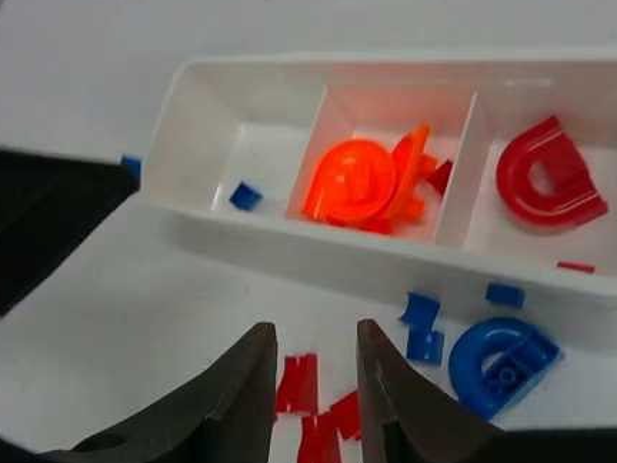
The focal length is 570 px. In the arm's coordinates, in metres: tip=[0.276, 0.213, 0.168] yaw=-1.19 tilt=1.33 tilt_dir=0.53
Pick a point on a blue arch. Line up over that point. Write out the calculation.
Blue arch: pixel (500, 363)
Spot straight below the gripper: (478, 407)
Error right in the image ≈ 0.017 m
Error up in the image ≈ 0.015 m
Image right, in the arm's axes = (cos(yaw), sin(yaw)) = (cos(-1.19), sin(-1.19)) = (0.372, -0.928)
Image up, in the arm's axes = (-sin(yaw), cos(yaw)) = (0.928, 0.372)
Move = error right × image right + error up × image up = 0.017 × (0.372, -0.928) + 0.015 × (0.928, 0.372) = (0.020, -0.010) m
New position = tip + move = (0.276, 0.213) + (0.020, -0.010) = (0.296, 0.203) m
Length of the move = √(0.020² + (-0.010)²) = 0.022 m
Already lined up (within 0.02 m)? 0.022 ≥ 0.02, so no
